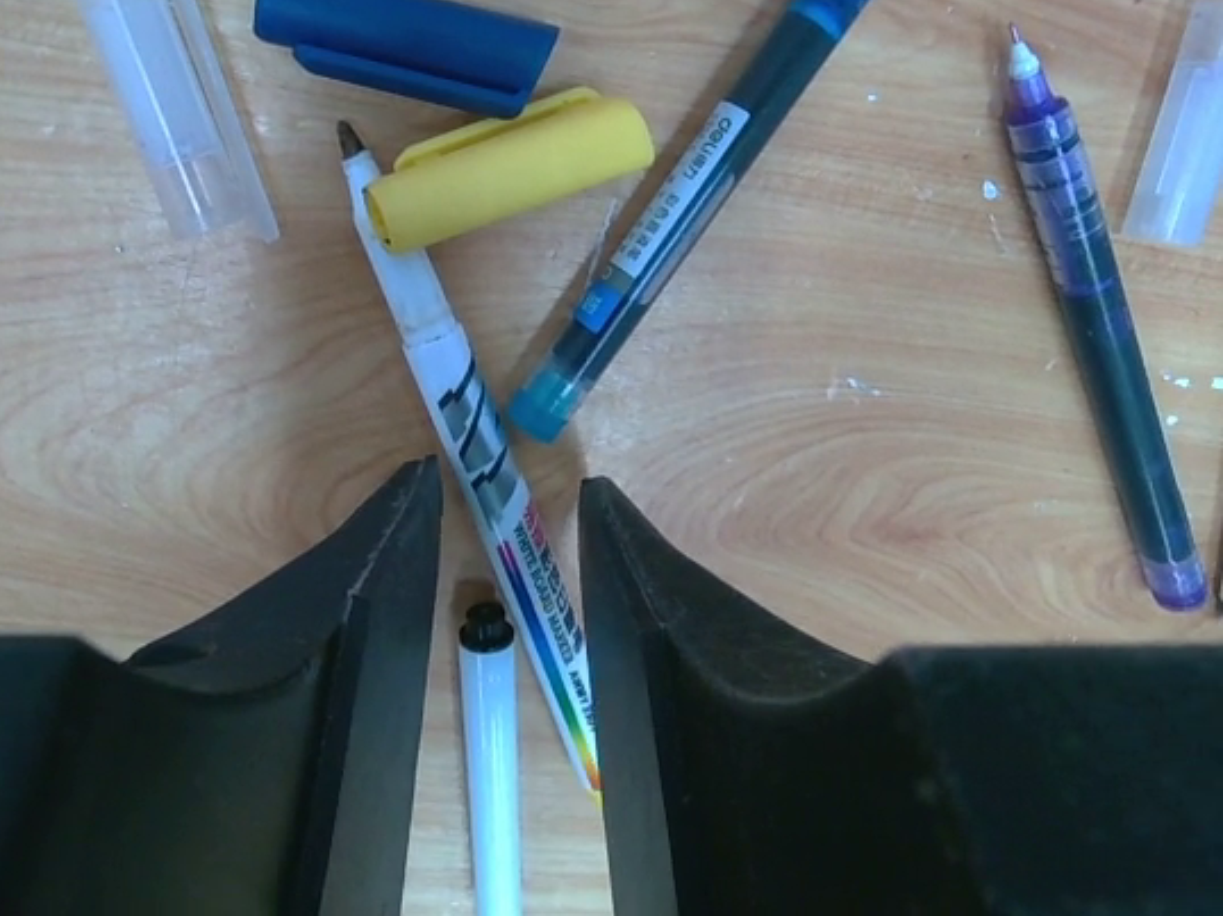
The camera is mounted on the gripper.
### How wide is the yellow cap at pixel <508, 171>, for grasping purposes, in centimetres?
It measures about 1.5 cm.

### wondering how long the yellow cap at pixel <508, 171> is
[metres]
0.042 m.

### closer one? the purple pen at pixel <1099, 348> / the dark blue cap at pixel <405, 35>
Should be the dark blue cap.

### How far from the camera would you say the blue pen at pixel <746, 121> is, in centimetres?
That's 13.5 cm.

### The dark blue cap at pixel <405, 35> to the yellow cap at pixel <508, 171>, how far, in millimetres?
Best guess: 23 mm.

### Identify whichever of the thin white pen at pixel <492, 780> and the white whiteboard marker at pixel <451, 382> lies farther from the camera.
The thin white pen is the more distant one.

